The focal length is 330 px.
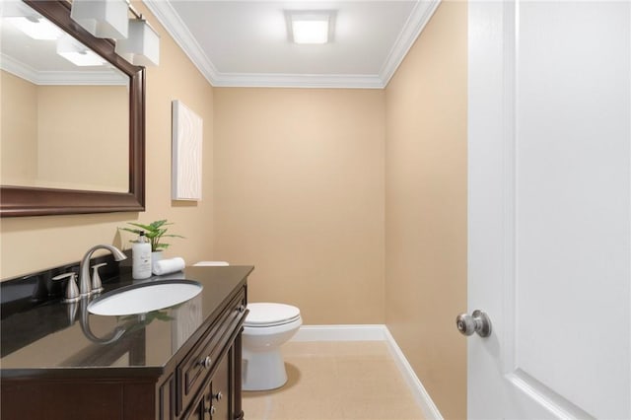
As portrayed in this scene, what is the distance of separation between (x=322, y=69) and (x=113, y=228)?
6.70 feet

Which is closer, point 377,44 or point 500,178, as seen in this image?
point 500,178

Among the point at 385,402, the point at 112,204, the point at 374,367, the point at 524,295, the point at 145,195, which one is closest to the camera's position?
the point at 524,295

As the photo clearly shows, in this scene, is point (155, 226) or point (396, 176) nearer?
point (155, 226)

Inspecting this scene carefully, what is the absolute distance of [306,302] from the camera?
300 centimetres

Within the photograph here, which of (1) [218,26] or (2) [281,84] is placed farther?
(2) [281,84]

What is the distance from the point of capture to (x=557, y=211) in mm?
548

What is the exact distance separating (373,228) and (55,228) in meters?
2.33

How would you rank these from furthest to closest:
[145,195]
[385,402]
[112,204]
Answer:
[385,402] > [145,195] > [112,204]

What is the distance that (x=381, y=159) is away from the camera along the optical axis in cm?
301

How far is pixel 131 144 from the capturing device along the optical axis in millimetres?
1603

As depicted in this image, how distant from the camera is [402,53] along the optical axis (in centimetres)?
237

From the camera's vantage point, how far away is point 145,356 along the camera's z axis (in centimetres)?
72

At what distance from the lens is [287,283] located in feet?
9.81

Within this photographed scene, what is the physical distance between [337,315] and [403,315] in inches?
29.8

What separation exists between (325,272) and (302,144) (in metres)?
1.17

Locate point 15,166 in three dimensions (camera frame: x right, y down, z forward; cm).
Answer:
(-90, -13, 100)

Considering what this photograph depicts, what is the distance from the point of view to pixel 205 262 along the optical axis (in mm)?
2457

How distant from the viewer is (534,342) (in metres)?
0.60

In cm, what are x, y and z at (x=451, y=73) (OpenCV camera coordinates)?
(65, -66, 160)

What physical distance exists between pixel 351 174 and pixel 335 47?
3.44 ft

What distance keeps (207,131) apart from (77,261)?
1.78 m

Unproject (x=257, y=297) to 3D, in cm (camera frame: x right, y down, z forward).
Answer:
(-52, 78, 298)
